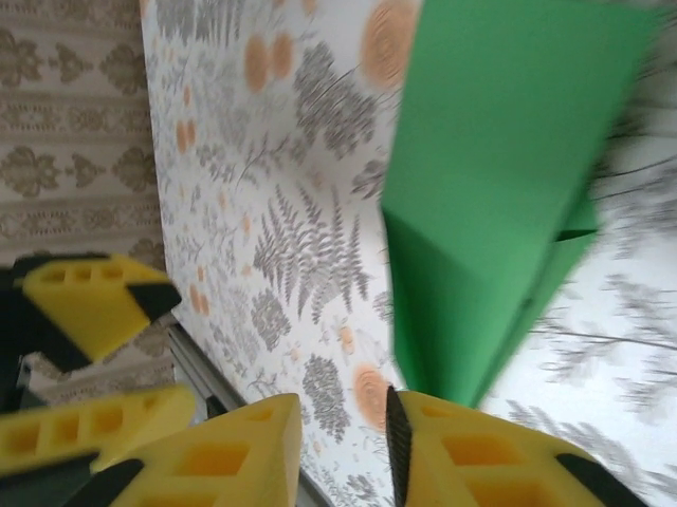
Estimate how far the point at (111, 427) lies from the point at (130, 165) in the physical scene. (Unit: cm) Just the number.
57.0
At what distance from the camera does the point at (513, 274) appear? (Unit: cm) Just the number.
14.5
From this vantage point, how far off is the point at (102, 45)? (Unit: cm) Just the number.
56.6
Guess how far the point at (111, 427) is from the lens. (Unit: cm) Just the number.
14.2
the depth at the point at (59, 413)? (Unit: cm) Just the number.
13.7
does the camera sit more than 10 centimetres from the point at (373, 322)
yes
